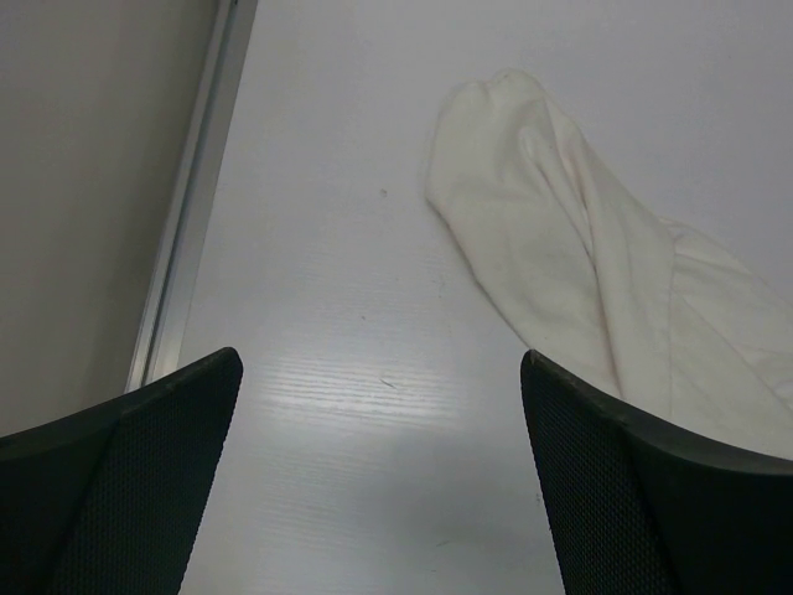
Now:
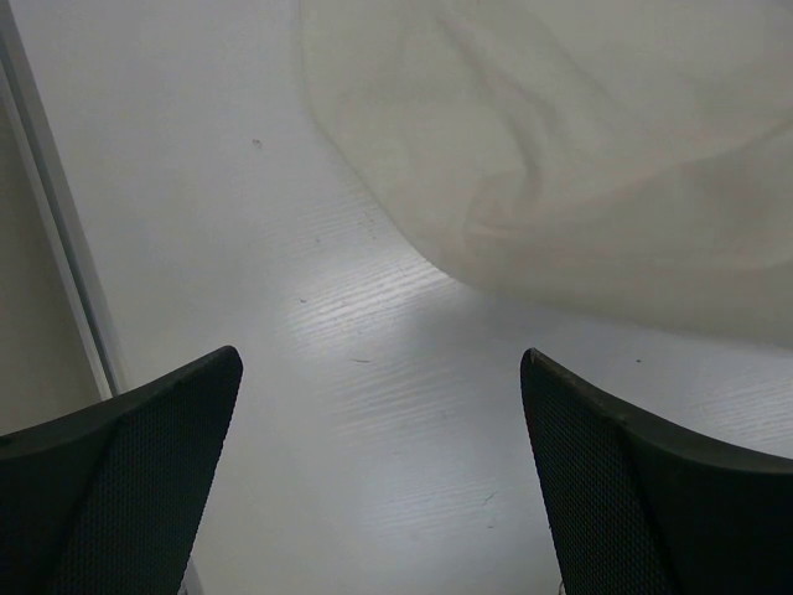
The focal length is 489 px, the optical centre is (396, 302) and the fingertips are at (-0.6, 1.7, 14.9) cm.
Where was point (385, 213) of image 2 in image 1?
[464, 275]
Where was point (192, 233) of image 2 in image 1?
[303, 233]
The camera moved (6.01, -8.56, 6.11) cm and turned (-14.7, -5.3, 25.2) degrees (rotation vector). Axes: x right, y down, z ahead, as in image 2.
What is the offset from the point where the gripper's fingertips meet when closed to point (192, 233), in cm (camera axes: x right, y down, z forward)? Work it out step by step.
In image 1: (303, 233)
Lens distortion: small
Corrected for the turn = (303, 233) rotated by (14.7, 5.3, -25.2) degrees = (294, 144)
Disparity in x = 294 − 192 = 102 px
Pixels from centre = 294 − 396 = -102 px
Depth = (focal length × move right − pixels from centre × move ahead) / disparity = (489 × 6.01 − (-102) × 6.11) / 102 = (2938.89 − (-623.22)) / 102 = 3562.11 / 102 = 34.9 cm
Right of the camera = (x − centre x) × depth / focal length = (192 − 396) × 34.9 / 489 = -14.6 cm
Down from the camera = (y − centre y) × depth / focal length = (233 − 302) × 34.9 / 489 = -4.9 cm
From the fingertips = (right, down, depth) − fingertips = (-14.6, -4.9, 34.9) − (-0.6, 1.7, 14.9) = (-14.0, -6.6, 20.0) cm
Would the fingertips close on that exact spot? no
